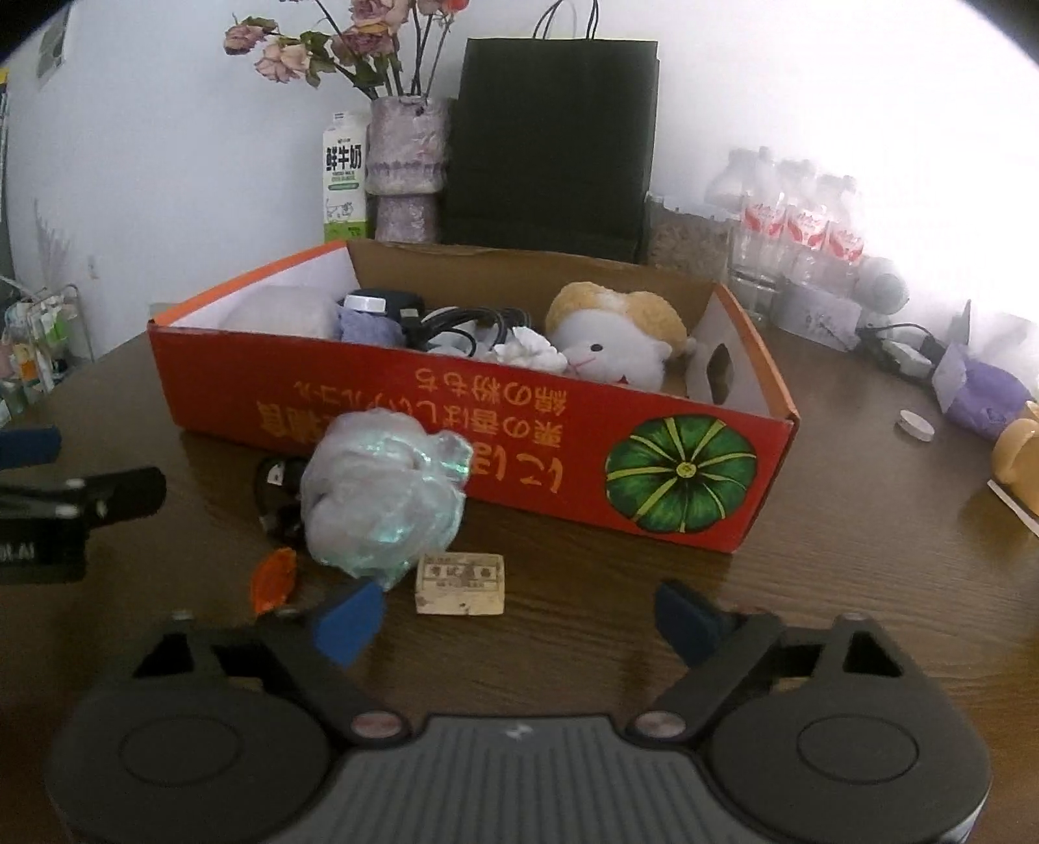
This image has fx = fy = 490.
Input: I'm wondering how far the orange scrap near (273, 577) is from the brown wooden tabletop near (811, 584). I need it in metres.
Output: 0.229m.
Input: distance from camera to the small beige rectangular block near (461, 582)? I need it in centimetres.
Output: 16.4cm.
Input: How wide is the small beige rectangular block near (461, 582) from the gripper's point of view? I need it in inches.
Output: 1.2in.
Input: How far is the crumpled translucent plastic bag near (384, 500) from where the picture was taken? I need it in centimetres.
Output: 15.1cm.
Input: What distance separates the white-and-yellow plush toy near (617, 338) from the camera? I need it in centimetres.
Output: 26.9cm.
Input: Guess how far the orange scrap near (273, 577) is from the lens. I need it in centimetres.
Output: 16.2cm.
